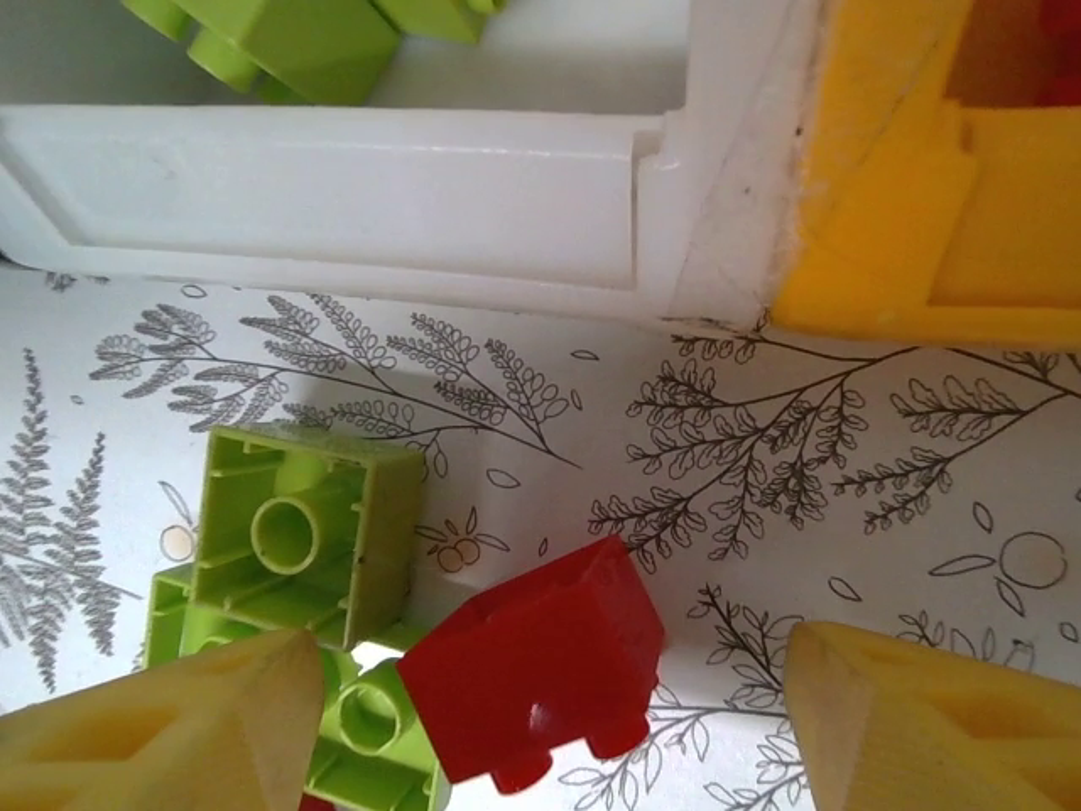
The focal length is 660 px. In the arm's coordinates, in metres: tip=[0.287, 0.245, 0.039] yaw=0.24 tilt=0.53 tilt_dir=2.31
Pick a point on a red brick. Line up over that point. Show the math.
Red brick: pixel (541, 666)
Where the gripper would land: (553, 656)
Offset right in the image ≈ -0.001 m
Offset up in the image ≈ 0.000 m
Image right, in the arm's axes = (cos(yaw), sin(yaw)) = (cos(0.24), sin(0.24)) = (0.971, 0.238)
Image up, in the arm's axes = (-sin(yaw), cos(yaw)) = (-0.238, 0.971)
Move = offset right × image right + offset up × image up = -0.001 × (0.971, 0.238) + 0.000 × (-0.238, 0.971) = (-0.001, 0.000) m
Target = tip + move = (0.287, 0.245) + (-0.001, 0.000) = (0.286, 0.245) m
Length of the move = √((-0.001)² + 0.000²) = 0.001 m
Lined up before the move (within 0.02 m)? 0.001 < 0.02, so yes
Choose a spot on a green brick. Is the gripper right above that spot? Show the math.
Green brick: pixel (304, 531)
Where the gripper would land: (553, 656)
Offset right in the image ≈ -0.047 m
Offset up in the image ≈ 0.015 m
Image right, in the arm's axes = (cos(yaw), sin(yaw)) = (cos(0.24), sin(0.24)) = (0.971, 0.238)
Image up, in the arm's axes = (-sin(yaw), cos(yaw)) = (-0.238, 0.971)
Move = offset right × image right + offset up × image up = -0.047 × (0.971, 0.238) + 0.015 × (-0.238, 0.971) = (-0.049, 0.003) m
Target = tip + move = (0.287, 0.245) + (-0.049, 0.003) = (0.238, 0.248) m
Length of the move = √((-0.049)² + 0.003²) = 0.049 m
Lined up (within 0.02 m)? 0.049 ≥ 0.02, so no
